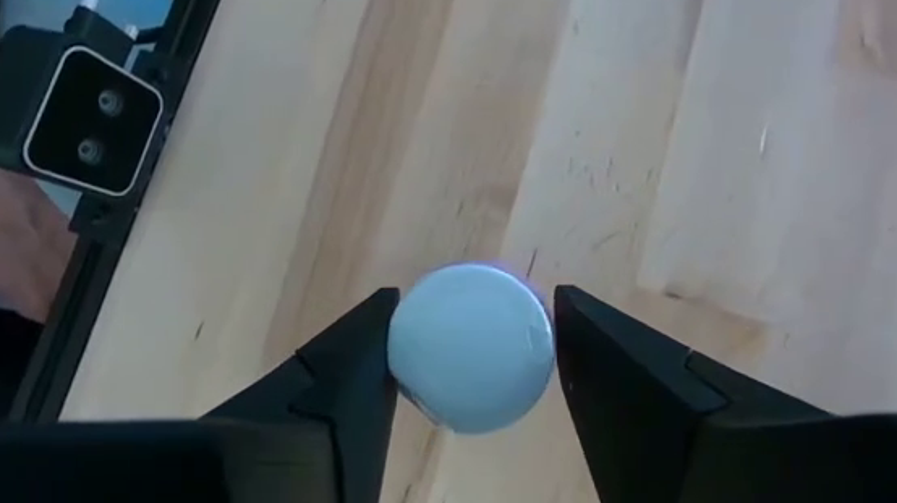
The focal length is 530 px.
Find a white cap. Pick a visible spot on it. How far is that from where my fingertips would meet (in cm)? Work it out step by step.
Where the fingertips would meet: pixel (488, 315), depth ≈ 10.9 cm
White cap: pixel (470, 348), depth ≈ 8.7 cm
Forward = object depth − fingertip depth = 8.7 − 10.9 = -2.2 cm
Right of the fingertips ≈ -0.5 cm
Down from the fingertips ≈ 0.2 cm
Distance = √(forward² + right² + down²) = √((-2.2)² + (-0.5)² + 0.2²) = 2.3 cm
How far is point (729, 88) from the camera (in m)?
0.18
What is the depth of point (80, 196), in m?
0.21
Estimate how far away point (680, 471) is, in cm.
6.2
